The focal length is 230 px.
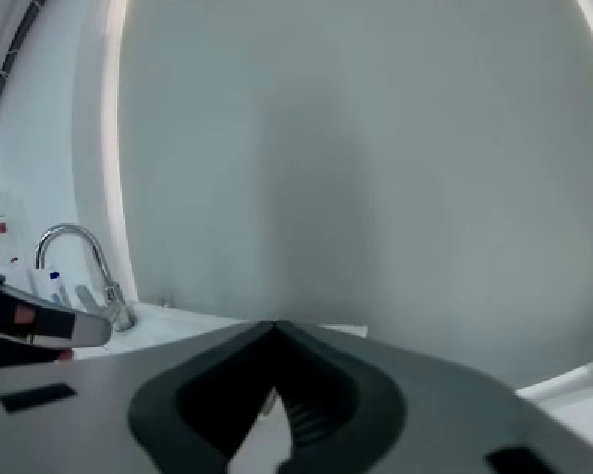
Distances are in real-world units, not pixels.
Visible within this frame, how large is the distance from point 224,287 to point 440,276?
507mm

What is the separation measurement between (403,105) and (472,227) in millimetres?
280

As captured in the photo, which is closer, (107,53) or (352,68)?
(352,68)

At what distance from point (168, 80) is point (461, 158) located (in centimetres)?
76.9

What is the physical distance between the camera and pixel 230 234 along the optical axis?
539 mm

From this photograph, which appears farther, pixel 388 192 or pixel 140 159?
pixel 140 159

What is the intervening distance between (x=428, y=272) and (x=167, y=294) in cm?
71.4

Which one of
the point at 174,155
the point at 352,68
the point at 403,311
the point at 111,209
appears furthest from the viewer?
the point at 111,209

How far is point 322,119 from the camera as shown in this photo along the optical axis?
1.403 ft

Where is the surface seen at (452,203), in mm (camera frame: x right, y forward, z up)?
(310, 402, 59)

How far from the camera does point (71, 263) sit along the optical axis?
567mm

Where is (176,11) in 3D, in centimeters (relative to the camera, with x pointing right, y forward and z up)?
(-37.1, 44.3, 70.1)

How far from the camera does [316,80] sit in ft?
1.347

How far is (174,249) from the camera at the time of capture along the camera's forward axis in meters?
0.601

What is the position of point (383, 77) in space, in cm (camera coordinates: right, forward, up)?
(18.3, 37.7, 31.6)

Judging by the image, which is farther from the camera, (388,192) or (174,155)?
(174,155)

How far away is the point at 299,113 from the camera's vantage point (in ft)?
1.430

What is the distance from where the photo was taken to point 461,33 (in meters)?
0.308

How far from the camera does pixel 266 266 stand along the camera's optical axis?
52.9cm

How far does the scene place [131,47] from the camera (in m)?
0.513

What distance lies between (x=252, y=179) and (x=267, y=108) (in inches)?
6.49

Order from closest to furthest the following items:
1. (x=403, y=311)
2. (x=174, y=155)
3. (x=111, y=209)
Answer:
(x=403, y=311)
(x=174, y=155)
(x=111, y=209)

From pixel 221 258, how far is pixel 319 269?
24.7 centimetres
